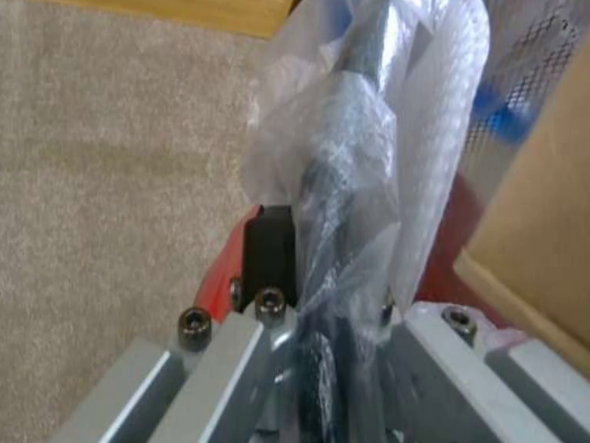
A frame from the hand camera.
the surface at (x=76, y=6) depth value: 0.598 m
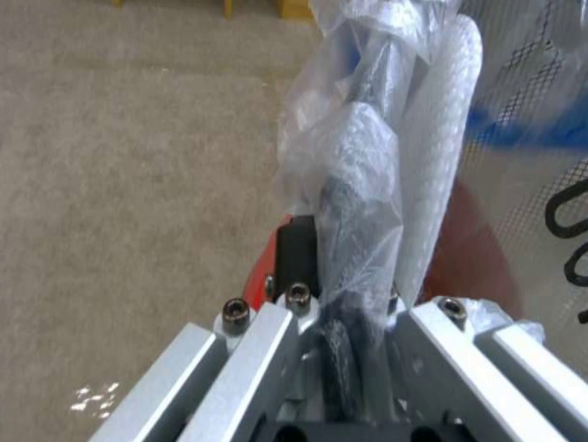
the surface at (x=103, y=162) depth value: 0.618 m
